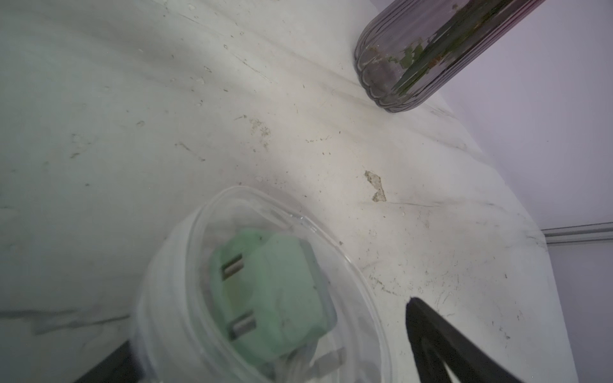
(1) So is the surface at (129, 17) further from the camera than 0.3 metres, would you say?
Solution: Nope
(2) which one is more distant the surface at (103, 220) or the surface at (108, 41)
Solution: The surface at (108, 41)
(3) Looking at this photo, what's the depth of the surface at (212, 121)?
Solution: 0.135 metres
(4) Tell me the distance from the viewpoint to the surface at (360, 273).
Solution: 0.169 metres
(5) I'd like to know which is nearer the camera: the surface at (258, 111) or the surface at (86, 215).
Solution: The surface at (86, 215)
